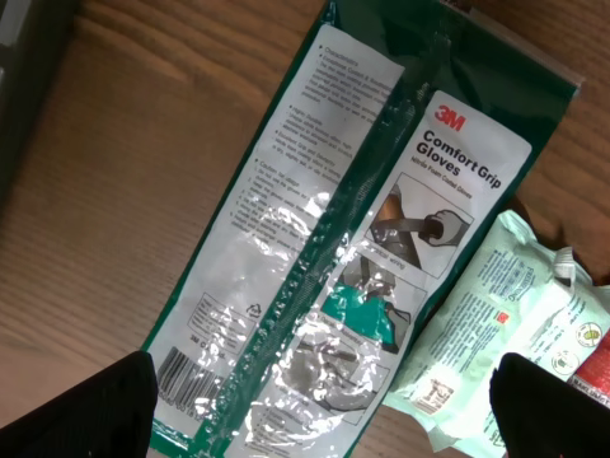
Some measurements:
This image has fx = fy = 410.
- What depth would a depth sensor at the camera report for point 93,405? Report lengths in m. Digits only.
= 0.072
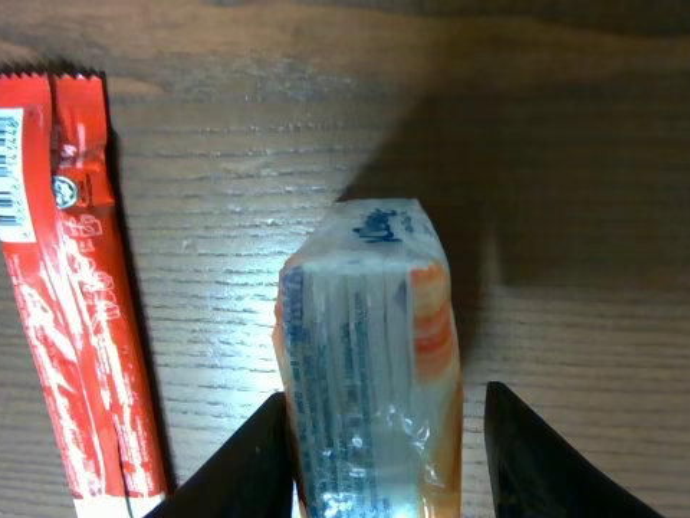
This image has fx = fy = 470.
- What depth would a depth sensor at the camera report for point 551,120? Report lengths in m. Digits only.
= 0.104
